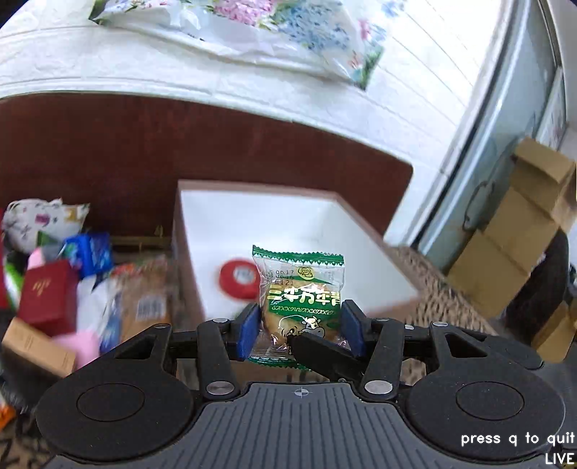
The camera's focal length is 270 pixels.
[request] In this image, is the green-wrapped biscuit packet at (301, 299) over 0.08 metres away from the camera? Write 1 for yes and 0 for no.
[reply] 1
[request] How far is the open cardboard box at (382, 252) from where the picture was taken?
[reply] 0.41 metres
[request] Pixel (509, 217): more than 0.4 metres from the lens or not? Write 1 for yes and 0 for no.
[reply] 1
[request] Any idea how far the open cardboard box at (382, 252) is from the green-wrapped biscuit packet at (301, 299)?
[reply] 0.31 metres
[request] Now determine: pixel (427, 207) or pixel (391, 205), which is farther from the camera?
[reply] pixel (427, 207)
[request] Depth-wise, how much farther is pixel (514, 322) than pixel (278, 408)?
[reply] 1.39 metres
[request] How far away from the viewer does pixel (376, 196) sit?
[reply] 0.58 metres
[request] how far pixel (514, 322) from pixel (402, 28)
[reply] 2.02 metres
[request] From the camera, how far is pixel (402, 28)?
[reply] 0.38 metres
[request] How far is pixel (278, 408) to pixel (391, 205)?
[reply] 0.63 metres
